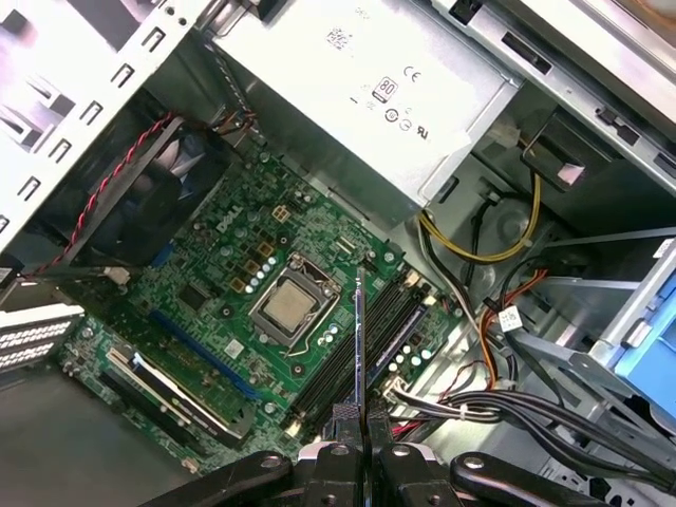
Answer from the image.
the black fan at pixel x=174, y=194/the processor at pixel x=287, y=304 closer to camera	The black fan
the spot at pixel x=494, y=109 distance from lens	20.5 cm
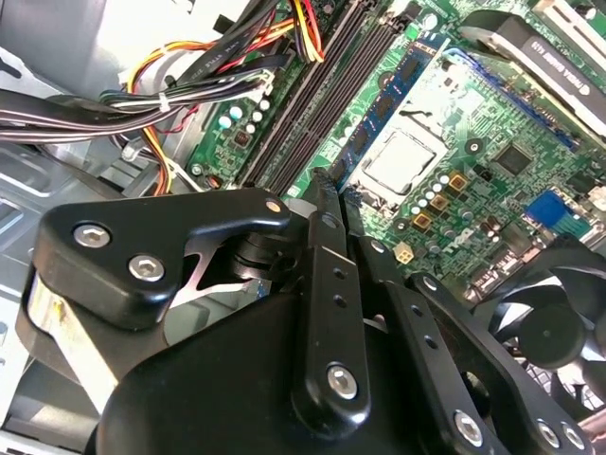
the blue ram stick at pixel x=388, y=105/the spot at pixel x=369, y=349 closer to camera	The spot at pixel x=369, y=349
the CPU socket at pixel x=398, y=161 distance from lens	25.0 cm
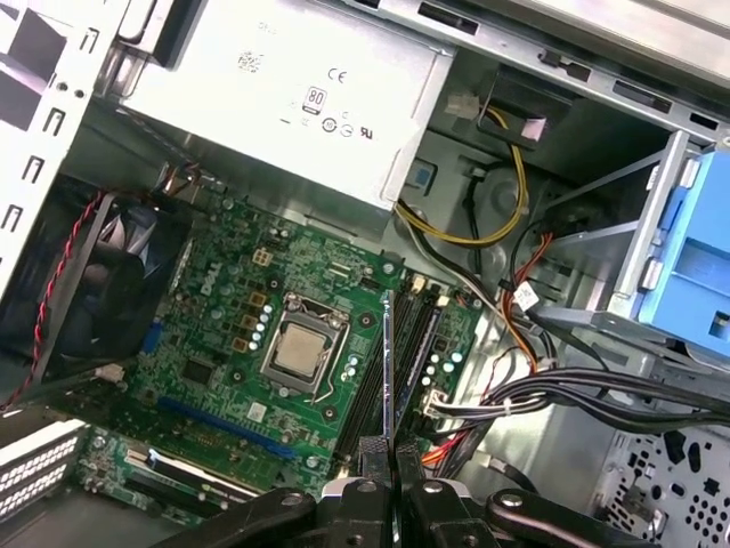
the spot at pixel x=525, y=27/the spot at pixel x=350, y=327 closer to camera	The spot at pixel x=525, y=27
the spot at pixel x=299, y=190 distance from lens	24.7 cm
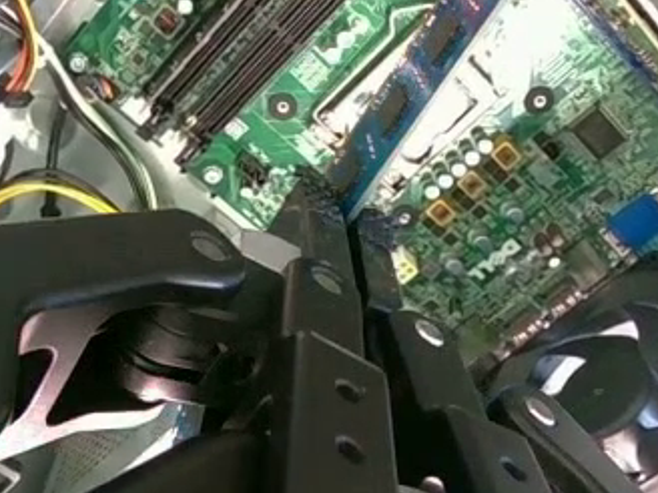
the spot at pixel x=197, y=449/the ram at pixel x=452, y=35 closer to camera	The spot at pixel x=197, y=449
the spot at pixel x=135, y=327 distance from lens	10.7 cm
